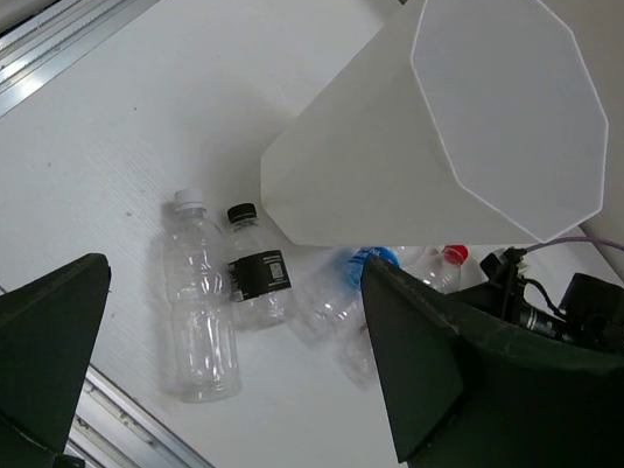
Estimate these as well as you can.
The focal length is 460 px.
the short black-capped bottle seen at (260, 277) forward separation from the gripper tips along the gripper's axis ... 16.5 cm.
the short black-capped bottle seen at (260, 277) horizontal side vs hand ... Right.
